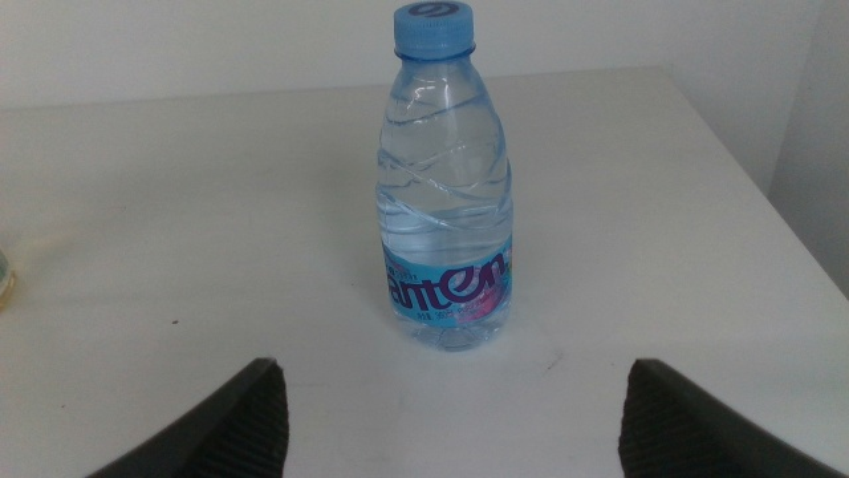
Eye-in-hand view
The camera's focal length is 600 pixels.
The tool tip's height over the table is 144mm.
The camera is 240mm above the table.
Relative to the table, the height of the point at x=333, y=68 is 21mm.
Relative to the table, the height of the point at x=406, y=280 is 53mm.
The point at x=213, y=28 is 68mm above the table.
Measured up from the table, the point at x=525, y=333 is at 0mm.
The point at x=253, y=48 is 46mm above the table.
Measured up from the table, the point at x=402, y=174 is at 108mm.
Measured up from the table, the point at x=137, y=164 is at 0mm.
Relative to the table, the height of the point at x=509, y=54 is 24mm.
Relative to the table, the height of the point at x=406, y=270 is 59mm.
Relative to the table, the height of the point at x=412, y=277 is 56mm.
